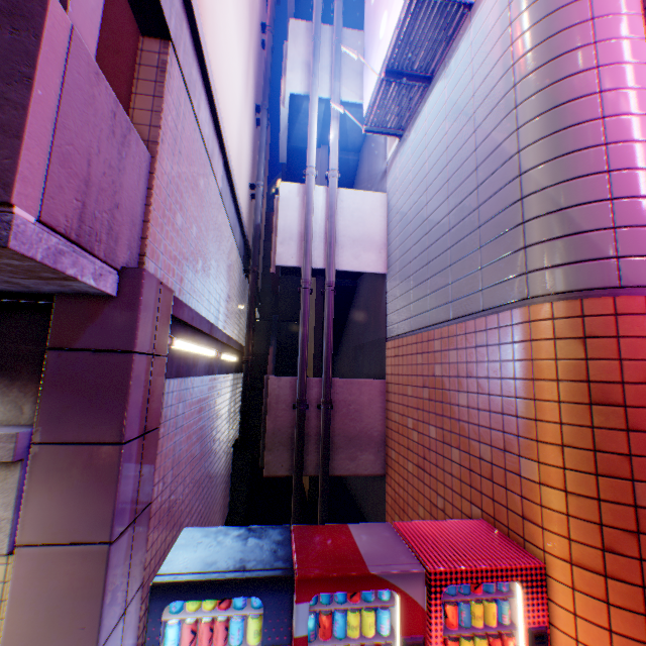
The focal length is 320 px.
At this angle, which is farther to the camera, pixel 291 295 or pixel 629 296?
pixel 291 295

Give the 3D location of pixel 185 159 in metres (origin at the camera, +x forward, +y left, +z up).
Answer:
(3.36, 1.43, 1.70)

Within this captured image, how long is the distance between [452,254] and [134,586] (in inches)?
199

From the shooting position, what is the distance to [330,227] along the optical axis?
7332mm

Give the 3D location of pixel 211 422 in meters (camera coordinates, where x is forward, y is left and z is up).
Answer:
(5.52, 1.91, -1.70)

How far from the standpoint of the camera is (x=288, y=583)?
2611 millimetres

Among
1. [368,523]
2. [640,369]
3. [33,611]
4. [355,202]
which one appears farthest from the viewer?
[355,202]

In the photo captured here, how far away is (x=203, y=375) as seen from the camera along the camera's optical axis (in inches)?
186

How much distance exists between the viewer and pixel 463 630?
2.88m

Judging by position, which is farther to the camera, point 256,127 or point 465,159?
point 256,127

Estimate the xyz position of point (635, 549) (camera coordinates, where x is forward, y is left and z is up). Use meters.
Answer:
(2.55, -2.47, -1.79)

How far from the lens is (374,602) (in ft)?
9.24

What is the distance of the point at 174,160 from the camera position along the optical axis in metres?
3.03

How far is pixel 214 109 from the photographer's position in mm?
4262

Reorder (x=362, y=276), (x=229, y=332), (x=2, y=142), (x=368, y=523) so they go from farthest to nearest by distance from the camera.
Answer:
(x=362, y=276) → (x=229, y=332) → (x=368, y=523) → (x=2, y=142)

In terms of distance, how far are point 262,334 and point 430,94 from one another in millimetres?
10452

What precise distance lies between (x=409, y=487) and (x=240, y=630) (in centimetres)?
396

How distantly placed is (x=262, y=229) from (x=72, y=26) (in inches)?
589

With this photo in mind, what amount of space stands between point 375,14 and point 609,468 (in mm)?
8376

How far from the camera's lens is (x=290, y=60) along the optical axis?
27.2 feet

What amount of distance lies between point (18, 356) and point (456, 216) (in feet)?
16.8

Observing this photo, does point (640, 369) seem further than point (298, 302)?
No

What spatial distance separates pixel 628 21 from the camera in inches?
125
